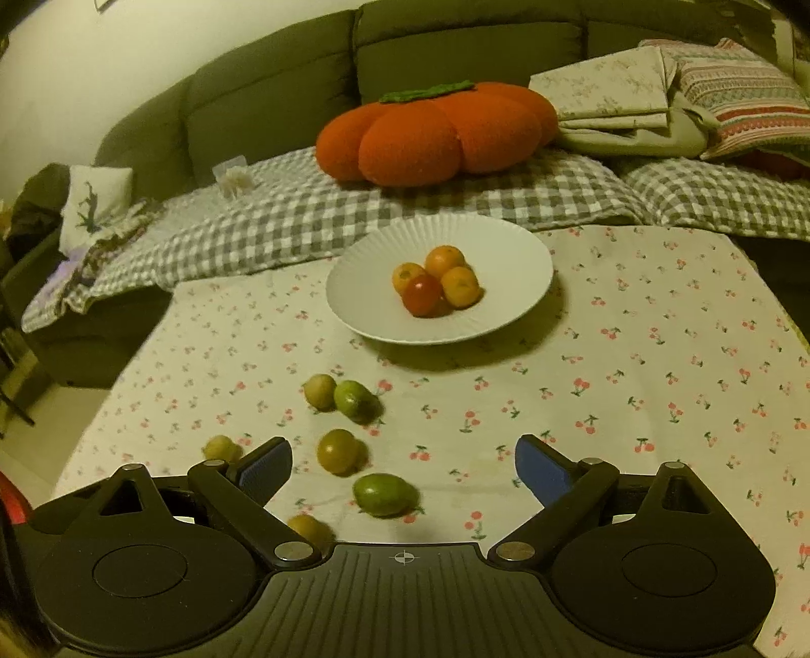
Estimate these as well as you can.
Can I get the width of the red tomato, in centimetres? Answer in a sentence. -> The real-world width of the red tomato is close to 3.1 centimeters.
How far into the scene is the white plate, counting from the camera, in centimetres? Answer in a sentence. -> The camera sees the white plate at a depth of 35.1 centimeters.
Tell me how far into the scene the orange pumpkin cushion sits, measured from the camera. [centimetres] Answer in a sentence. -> From the viewpoint of this photo, the orange pumpkin cushion is 38.9 centimeters away.
